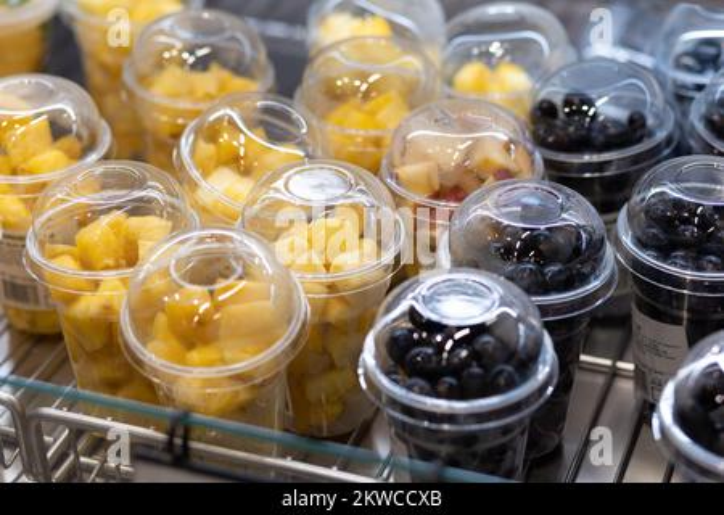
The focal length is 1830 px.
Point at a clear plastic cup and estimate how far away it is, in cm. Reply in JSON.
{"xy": [333, 277], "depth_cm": 100.1}
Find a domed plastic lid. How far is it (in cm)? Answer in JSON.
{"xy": [459, 351], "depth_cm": 91.9}
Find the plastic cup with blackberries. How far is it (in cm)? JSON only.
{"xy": [543, 271], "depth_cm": 98.7}
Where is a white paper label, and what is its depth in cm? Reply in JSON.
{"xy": [657, 351], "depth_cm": 102.1}
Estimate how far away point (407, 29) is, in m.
1.293
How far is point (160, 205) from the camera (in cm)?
106.3
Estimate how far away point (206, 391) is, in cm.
95.5
